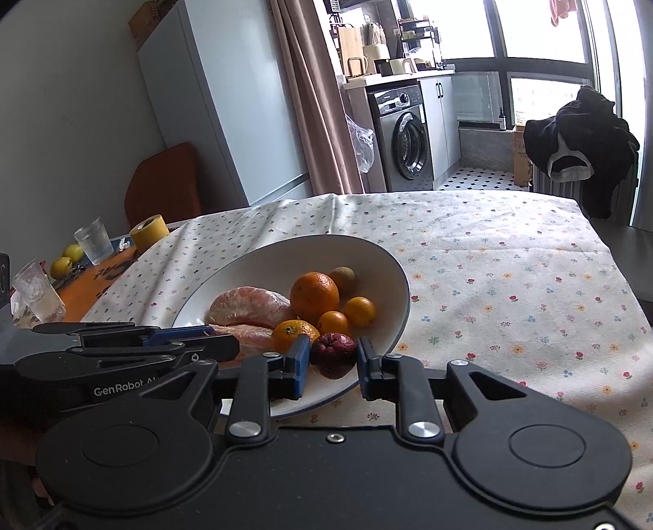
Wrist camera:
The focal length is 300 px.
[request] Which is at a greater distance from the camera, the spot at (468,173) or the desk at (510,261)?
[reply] The spot at (468,173).
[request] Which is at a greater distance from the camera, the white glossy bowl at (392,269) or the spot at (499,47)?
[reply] The spot at (499,47).
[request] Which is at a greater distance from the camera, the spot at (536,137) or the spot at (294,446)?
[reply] The spot at (536,137).
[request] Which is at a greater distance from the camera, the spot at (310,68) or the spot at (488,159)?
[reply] The spot at (488,159).
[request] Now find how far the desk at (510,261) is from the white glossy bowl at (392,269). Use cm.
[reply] 13.0 cm.
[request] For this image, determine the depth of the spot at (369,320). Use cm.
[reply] 22.6 cm.
